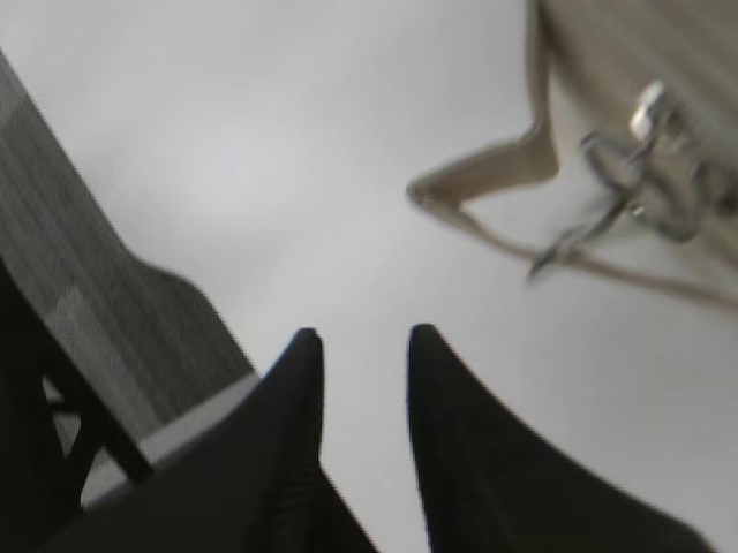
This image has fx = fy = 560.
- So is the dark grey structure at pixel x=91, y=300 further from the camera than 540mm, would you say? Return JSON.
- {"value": true}
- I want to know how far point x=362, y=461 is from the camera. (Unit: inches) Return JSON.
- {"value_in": 9.6}
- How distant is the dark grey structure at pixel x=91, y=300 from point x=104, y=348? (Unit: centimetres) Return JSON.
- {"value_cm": 10.2}
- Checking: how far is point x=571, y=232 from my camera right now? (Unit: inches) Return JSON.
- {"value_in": 8.4}
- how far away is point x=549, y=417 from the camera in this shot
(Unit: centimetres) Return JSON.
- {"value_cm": 21.4}
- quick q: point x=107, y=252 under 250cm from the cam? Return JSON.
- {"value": true}
